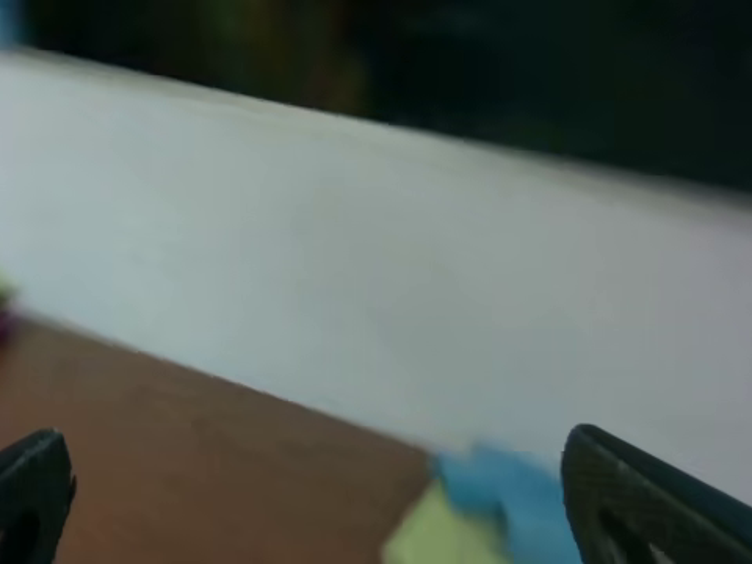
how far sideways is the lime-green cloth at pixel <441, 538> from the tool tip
4.6 in to the right

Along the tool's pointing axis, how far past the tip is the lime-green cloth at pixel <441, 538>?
9.6 in

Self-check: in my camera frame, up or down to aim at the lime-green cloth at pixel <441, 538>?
down

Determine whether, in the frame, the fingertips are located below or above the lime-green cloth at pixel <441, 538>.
above

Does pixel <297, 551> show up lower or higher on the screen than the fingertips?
lower

